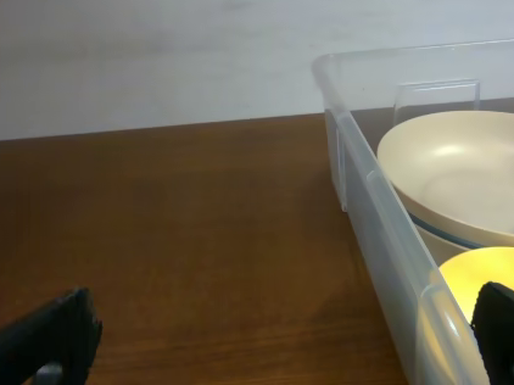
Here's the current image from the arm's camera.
Question: my fingertips and the white bowl at (512, 179), less than 30 centimetres apart? Return a boolean.
Answer: false

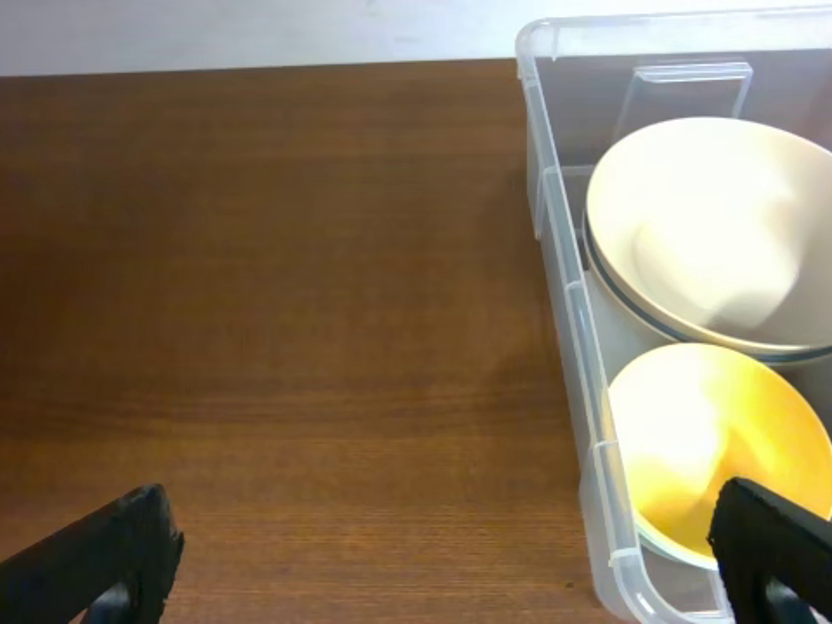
Question: my fingertips and the white bowl at (744, 231), less than 80 centimetres apart? Return a boolean.
Answer: true

